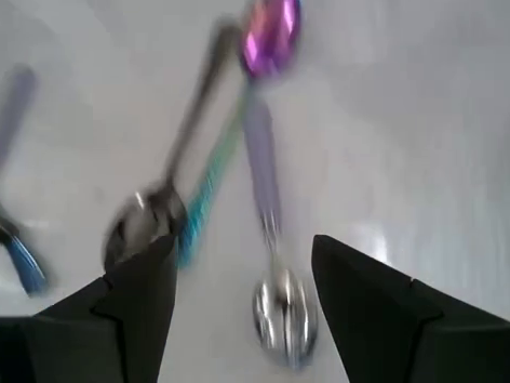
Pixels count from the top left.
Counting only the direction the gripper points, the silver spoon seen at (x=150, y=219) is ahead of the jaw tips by 0.097 m.
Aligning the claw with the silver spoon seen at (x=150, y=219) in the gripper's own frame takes 0.049 m to the left and 0.036 m down.
